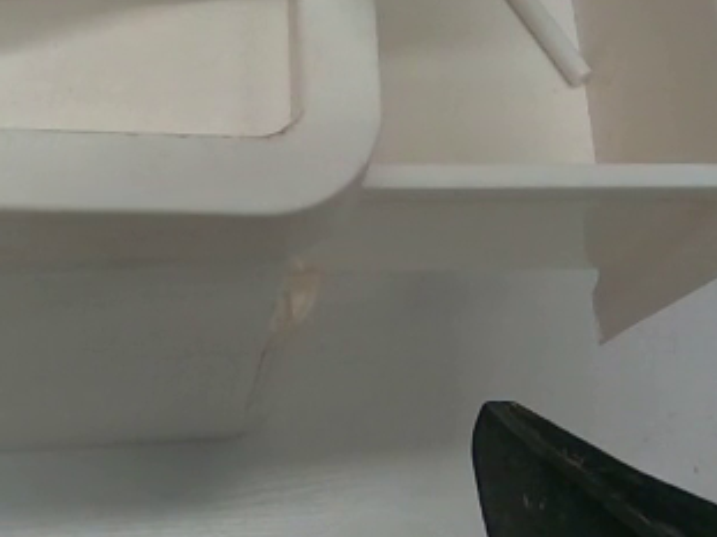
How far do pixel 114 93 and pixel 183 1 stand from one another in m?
0.02

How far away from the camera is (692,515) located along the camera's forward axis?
9.7 centimetres

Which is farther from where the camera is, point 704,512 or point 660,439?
point 660,439

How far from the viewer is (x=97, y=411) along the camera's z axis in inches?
11.58

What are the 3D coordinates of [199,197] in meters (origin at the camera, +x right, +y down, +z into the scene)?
(-0.027, -0.012, 0.149)

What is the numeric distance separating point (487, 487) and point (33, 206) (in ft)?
0.28

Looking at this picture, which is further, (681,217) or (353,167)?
(681,217)

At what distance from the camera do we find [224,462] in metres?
0.38

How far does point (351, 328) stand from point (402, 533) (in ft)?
0.30

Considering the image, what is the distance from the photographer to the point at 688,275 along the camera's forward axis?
0.22 meters

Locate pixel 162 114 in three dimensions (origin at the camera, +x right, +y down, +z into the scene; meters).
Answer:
(-0.036, -0.028, 0.165)

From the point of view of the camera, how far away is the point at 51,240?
14.9 centimetres

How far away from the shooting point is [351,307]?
1.358 ft

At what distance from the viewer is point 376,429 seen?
1.300ft

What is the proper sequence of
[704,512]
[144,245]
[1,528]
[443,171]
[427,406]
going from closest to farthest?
1. [704,512]
2. [144,245]
3. [443,171]
4. [1,528]
5. [427,406]

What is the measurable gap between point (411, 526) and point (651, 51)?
22.8cm

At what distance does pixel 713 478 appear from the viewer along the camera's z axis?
415 mm

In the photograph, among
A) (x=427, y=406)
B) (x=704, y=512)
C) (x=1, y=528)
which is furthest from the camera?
(x=427, y=406)

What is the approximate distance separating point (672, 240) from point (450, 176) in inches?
2.47

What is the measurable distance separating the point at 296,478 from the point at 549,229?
0.21m

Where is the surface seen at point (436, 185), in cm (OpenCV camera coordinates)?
(1.5, -1.7, 18.8)

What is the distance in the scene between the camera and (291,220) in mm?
156
